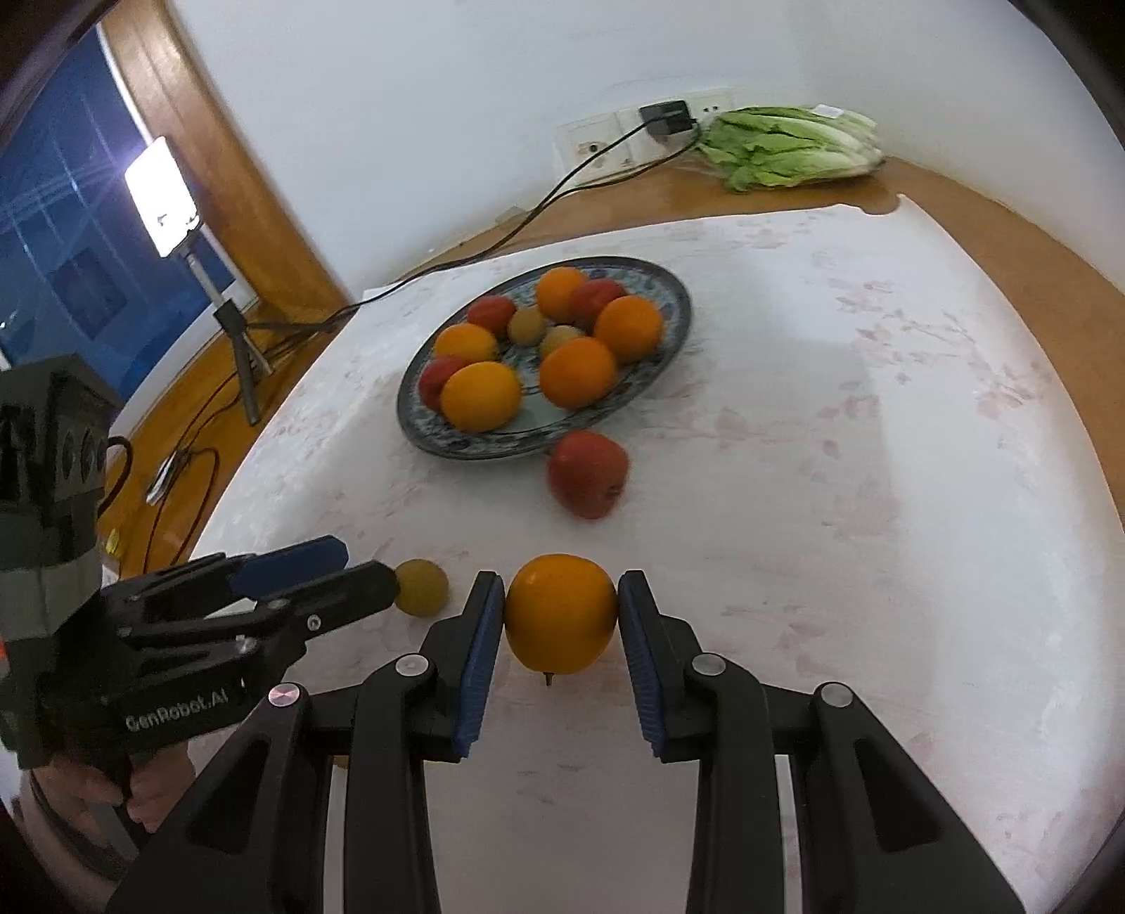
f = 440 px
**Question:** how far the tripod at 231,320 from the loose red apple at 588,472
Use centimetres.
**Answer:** Around 50.2 centimetres.

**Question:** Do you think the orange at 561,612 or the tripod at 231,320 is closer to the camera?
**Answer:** the orange

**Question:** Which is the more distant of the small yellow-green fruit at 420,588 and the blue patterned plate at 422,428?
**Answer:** The blue patterned plate lies farther out.

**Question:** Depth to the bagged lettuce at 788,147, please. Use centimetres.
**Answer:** Roughly 29.2 centimetres.

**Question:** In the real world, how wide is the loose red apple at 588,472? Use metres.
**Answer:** I'd say 0.031 metres.

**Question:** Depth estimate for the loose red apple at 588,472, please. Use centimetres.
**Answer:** It's roughly 15.3 centimetres from the lens.

